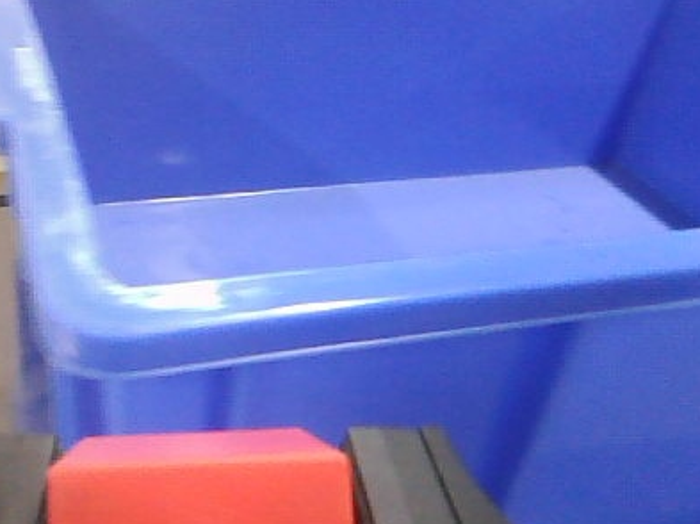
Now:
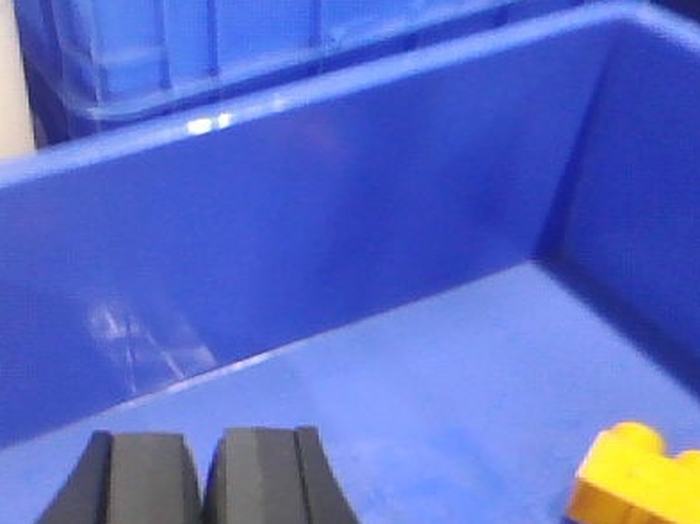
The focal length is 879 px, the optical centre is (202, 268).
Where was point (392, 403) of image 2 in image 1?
[446, 234]
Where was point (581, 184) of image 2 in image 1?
[641, 96]
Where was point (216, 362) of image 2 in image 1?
[295, 183]
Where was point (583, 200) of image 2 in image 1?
[640, 111]
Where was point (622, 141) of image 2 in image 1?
[683, 51]
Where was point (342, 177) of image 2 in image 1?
[436, 26]
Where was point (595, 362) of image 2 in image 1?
[631, 238]
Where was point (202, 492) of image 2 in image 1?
on the gripper
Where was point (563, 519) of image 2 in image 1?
hidden
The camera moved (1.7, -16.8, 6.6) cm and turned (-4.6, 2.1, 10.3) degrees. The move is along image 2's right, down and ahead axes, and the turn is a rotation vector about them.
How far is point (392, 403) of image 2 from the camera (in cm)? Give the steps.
In image 1: (446, 234)
Lens distortion: small
Without the rotation = (446, 234) rotated by (4.6, -2.1, -10.3) degrees = (397, 124)
Shift in y = 124 - 403 = -279 px
Pixels from centre = 124 - 268 = -144 px
Depth = (focal length × move down - pixels from centre × move ahead) / shift = (879 × (-16.8) - (-144) × 6.6) / (-279) = (-14767.2 - (-950.4)) / (-279) = -13816.8 / (-279) = 49.5 cm
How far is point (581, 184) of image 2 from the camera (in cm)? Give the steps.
In image 1: (641, 96)
Lens distortion: small
Without the rotation = (641, 96) rotated by (4.6, -2.1, -10.3) degrees = (567, -49)
Shift in y = -49 - 184 = -233 px
Pixels from centre = -49 - 268 = -317 px
Depth = (focal length × move down - pixels from centre × move ahead) / shift = (879 × (-16.8) - (-317) × 6.6) / (-233) = (-14767.2 - (-2092.2)) / (-233) = -12675 / (-233) = 54.4 cm
